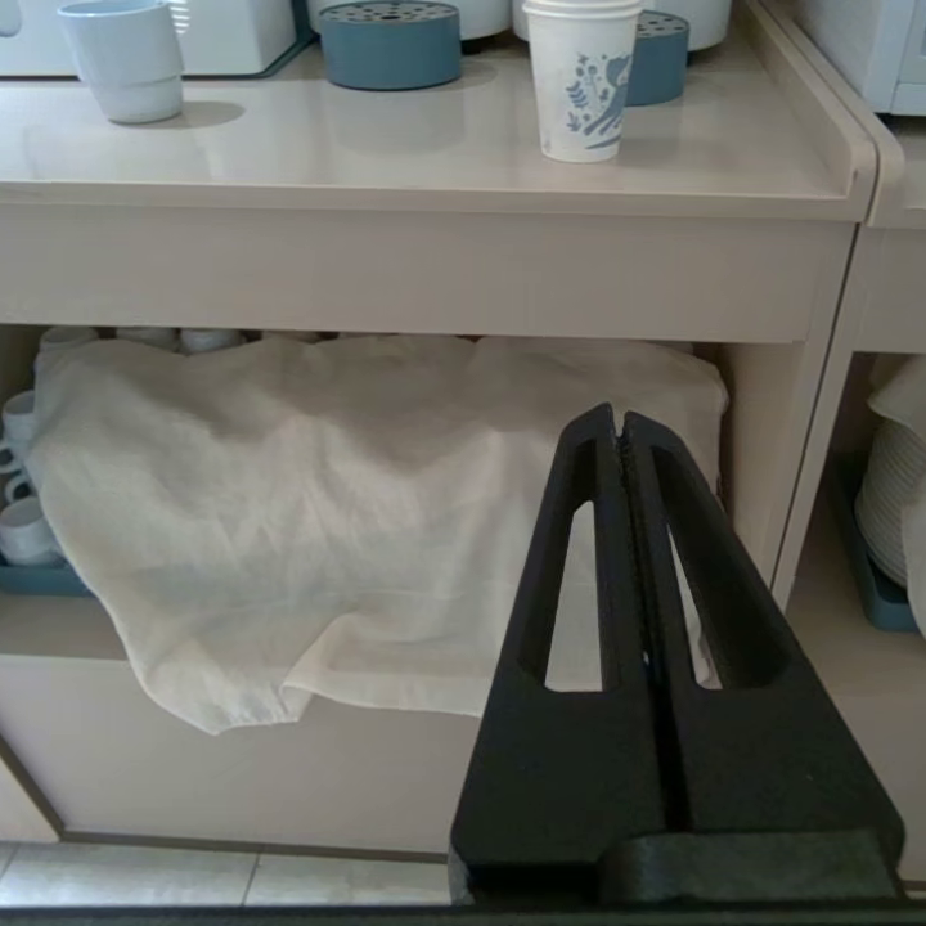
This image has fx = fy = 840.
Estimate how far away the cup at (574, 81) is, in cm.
53.0
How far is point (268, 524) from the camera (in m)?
0.824
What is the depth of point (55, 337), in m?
0.918
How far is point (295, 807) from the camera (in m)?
0.993
